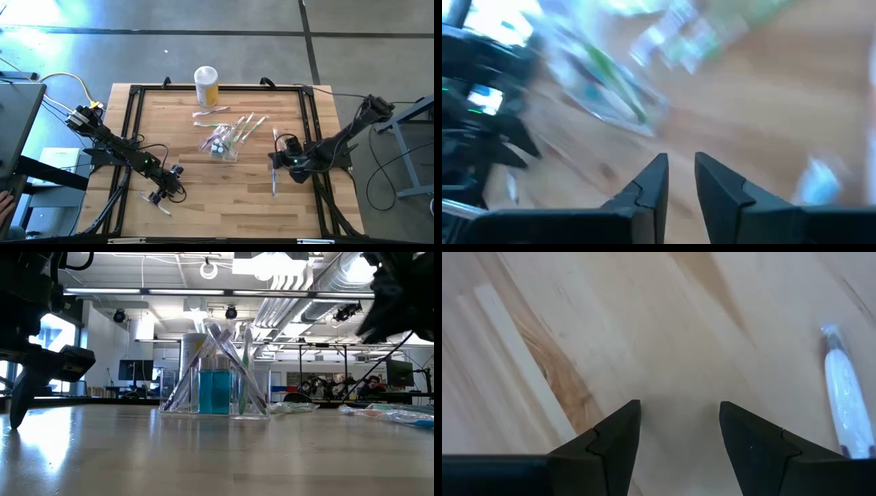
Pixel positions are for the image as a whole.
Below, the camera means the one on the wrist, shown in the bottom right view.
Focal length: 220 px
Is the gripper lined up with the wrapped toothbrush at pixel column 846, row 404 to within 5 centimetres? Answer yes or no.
no
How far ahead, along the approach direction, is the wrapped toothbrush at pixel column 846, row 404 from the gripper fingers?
0.3 inches ahead.
